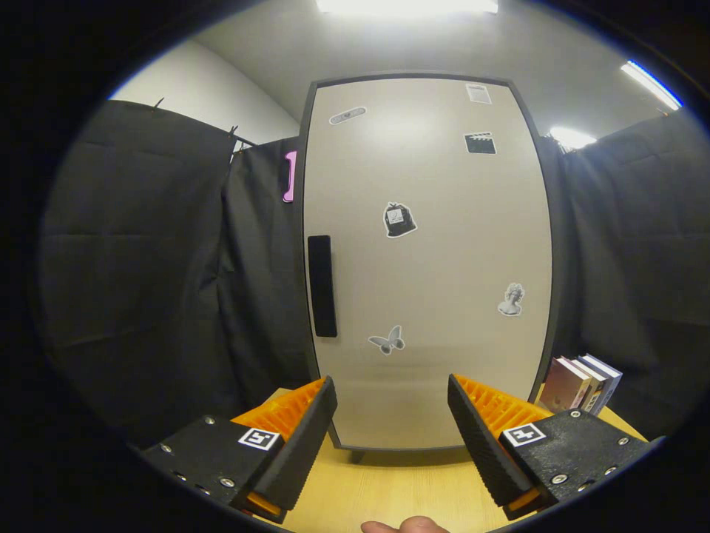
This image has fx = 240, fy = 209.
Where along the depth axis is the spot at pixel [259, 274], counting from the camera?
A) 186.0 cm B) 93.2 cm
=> B)
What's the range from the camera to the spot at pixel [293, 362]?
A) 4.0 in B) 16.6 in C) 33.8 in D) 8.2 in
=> C)
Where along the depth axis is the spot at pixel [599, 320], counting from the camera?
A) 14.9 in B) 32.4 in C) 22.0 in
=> C)
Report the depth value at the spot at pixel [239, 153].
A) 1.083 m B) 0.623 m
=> A)
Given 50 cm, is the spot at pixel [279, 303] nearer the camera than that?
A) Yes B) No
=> B)
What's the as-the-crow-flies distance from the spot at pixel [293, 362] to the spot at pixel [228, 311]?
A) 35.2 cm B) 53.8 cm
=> A)
